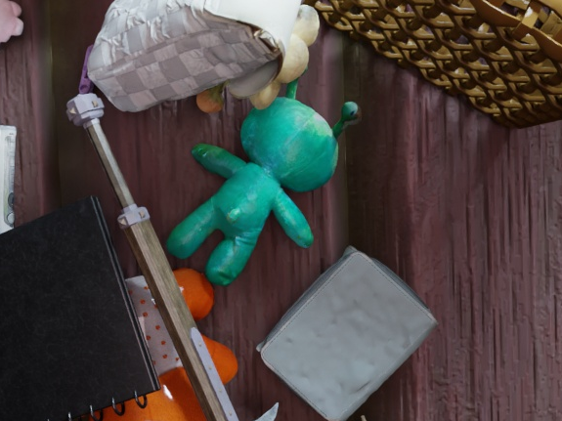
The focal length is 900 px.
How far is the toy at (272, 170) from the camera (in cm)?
74.3
